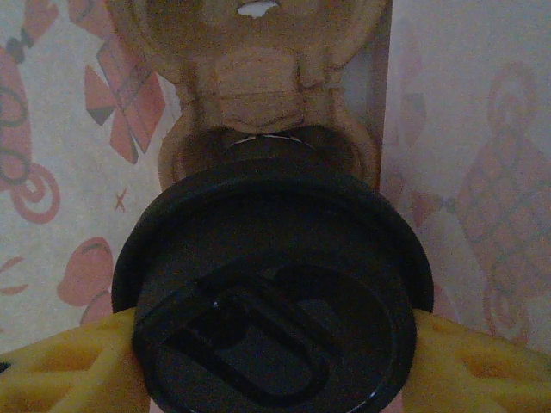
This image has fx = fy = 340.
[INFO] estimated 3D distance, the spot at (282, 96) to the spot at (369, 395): 4.6in
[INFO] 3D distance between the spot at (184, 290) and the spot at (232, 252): 0.5in
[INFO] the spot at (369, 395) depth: 3.3in
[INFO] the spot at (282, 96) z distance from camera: 5.9in
